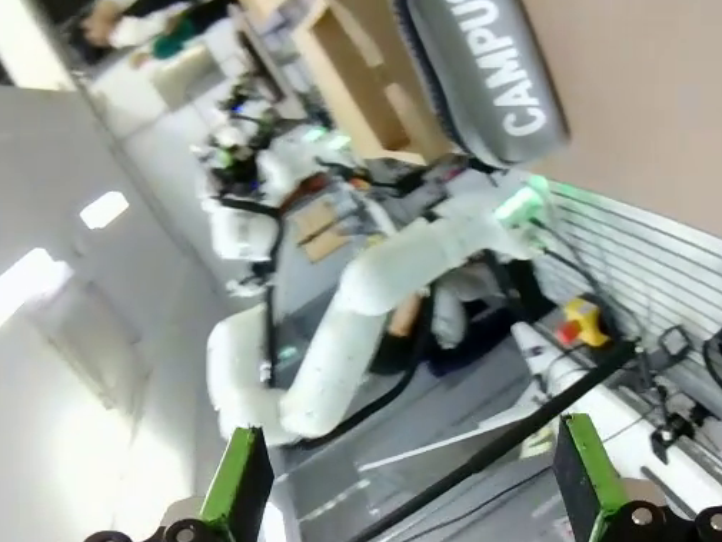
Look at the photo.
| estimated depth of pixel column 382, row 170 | 7.9 ft |
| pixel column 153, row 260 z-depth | 14.9 ft |
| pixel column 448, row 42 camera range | 1.3 ft |
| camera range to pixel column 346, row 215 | 10.3 ft |
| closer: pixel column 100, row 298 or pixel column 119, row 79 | pixel column 100, row 298 |
